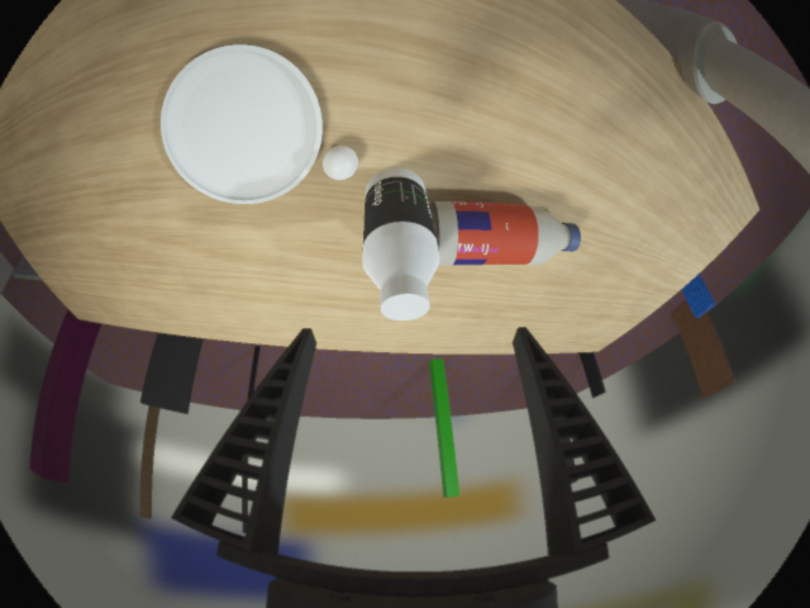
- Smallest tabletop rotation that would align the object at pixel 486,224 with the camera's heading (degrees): 86°
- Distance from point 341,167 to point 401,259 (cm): 8.5 cm
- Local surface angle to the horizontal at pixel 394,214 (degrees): 90°
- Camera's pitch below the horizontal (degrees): 33°
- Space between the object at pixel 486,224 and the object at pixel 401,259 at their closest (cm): 0.6 cm
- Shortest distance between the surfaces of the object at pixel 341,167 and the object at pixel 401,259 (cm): 1.9 cm
